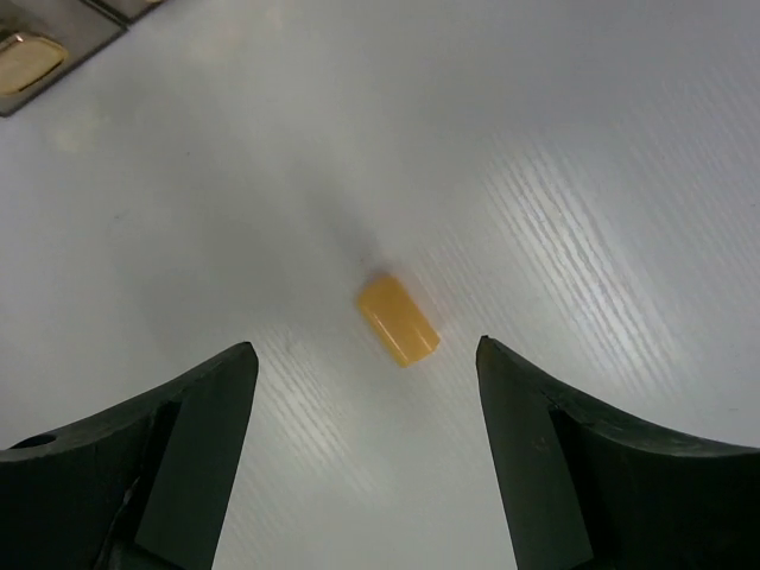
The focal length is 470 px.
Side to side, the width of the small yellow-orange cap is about 2.5 centimeters.
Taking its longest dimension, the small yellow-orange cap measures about 4.4 centimeters.
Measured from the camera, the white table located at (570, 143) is 21.3 centimeters away.
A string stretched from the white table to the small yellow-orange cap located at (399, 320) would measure 11.2 centimeters.
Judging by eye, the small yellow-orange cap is 21.6 centimeters from the camera.
